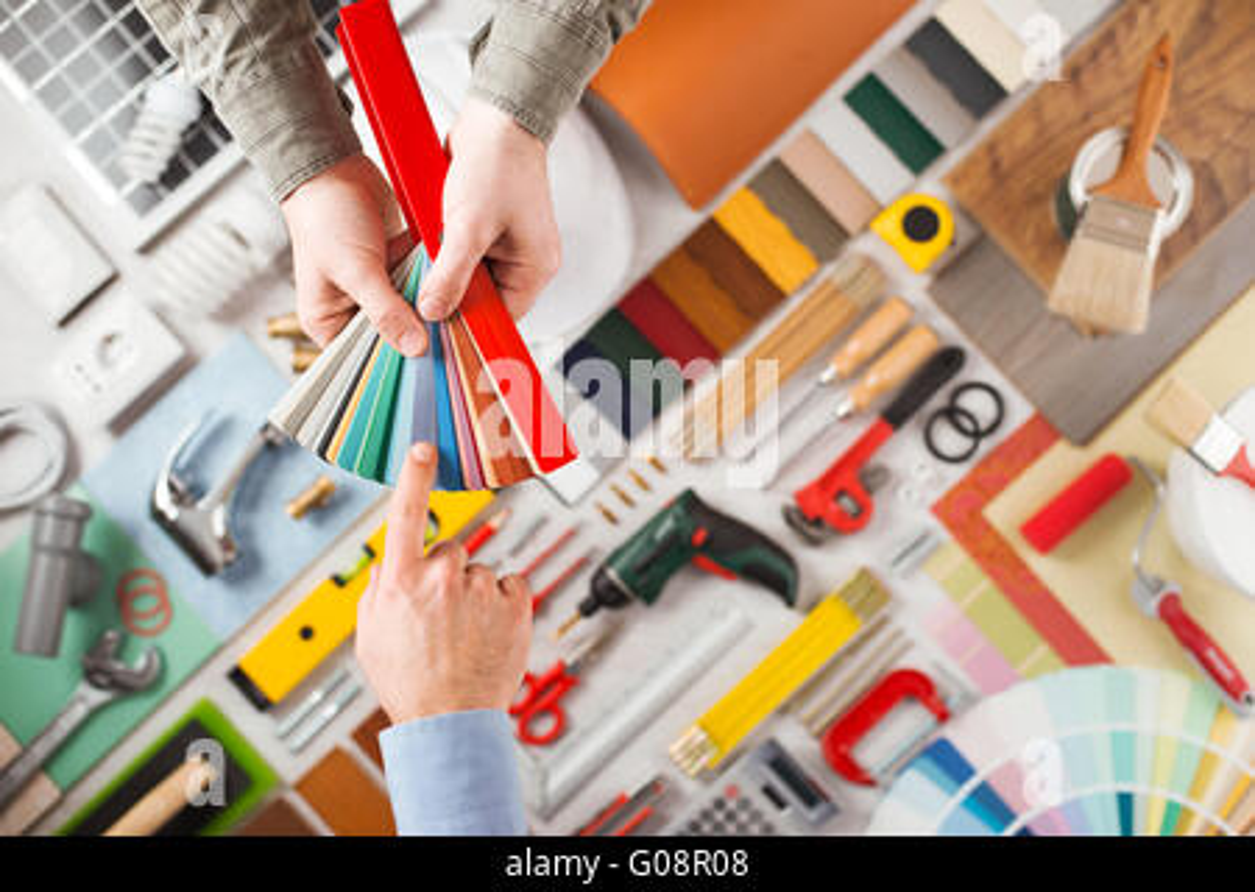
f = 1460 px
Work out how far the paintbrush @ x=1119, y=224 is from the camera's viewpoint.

1.262 metres

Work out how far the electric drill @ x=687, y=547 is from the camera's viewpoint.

1.327 metres

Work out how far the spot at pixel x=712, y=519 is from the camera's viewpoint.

1.333 metres

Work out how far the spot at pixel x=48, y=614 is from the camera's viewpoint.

1.320 metres

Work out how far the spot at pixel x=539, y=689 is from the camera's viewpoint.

1.351 metres

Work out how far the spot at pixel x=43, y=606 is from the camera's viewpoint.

1.319 metres

